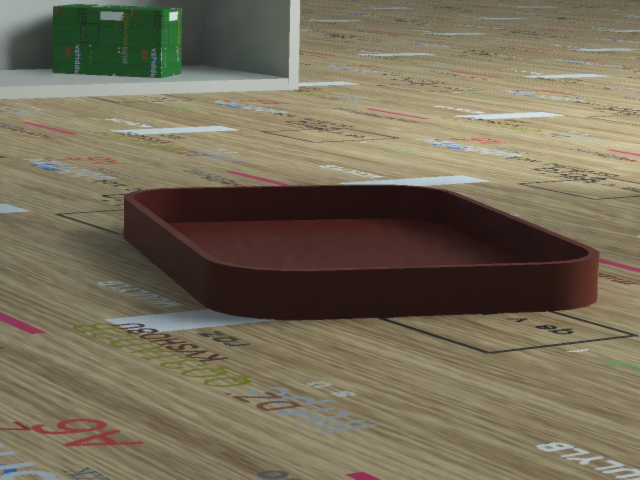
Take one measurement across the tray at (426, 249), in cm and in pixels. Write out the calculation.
Physical span ≈ 25.5 cm
Edges: (144, 255), (591, 247)
Span in pixels = √((591 − 144)² + (255 − 247)²) = 447 px
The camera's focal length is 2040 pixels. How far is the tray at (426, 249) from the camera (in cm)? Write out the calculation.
Distance from the camera = focal length × physical span / span in pixels = 2040 × 25.5 / 447 = 116.4 cm
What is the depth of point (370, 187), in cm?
130.8
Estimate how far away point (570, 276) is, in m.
1.036
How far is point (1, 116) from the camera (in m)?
1.913
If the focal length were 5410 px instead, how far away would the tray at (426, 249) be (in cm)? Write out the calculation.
Distance from the camera = focal length × physical span / span in pixels = 5410 × 25.5 / 447 = 308.6 cm
